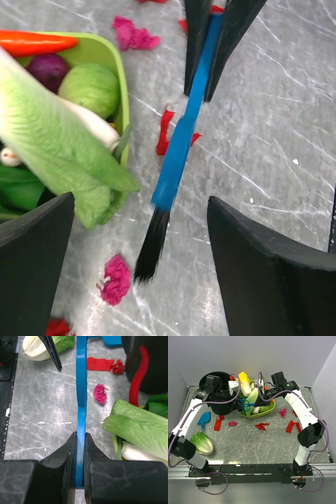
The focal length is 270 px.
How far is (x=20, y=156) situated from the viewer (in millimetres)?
298

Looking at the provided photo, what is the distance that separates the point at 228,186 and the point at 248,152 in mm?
70

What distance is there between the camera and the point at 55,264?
120 mm

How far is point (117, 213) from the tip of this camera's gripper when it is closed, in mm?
293

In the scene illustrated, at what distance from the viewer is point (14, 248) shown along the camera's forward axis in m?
0.084

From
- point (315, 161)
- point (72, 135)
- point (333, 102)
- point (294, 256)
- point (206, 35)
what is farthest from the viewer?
point (333, 102)

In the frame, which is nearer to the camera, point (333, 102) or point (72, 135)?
point (72, 135)

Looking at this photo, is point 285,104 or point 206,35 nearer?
point 206,35

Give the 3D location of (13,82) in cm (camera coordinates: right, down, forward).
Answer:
(-17.8, -9.9, 30.4)

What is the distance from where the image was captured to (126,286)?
383 millimetres

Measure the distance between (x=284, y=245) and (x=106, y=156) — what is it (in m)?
0.252

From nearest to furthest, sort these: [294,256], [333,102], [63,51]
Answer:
[294,256] < [63,51] < [333,102]

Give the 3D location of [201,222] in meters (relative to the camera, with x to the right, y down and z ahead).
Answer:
(0.052, 0.086, 0.438)

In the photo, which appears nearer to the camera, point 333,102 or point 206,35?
point 206,35

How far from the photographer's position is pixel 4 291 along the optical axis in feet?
0.256

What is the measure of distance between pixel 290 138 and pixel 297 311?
474mm

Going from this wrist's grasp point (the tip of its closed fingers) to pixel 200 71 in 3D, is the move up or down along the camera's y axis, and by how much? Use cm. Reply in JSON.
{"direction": "up", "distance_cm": 7.4}

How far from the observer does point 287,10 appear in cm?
56.5

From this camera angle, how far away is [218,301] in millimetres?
410

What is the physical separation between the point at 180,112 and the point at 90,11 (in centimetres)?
27.5

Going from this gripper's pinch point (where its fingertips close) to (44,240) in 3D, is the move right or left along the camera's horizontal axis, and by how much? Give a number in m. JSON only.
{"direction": "left", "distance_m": 0.035}

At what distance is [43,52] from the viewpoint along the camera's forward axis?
0.407m

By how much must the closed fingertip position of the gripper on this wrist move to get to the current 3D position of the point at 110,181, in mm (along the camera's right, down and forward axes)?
(-46, -4, 141)

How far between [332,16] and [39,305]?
70.2 cm

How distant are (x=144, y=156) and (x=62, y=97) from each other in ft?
0.514

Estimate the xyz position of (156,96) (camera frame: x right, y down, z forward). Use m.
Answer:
(-0.021, -0.126, 0.489)

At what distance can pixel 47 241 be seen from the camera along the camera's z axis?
0.110 metres
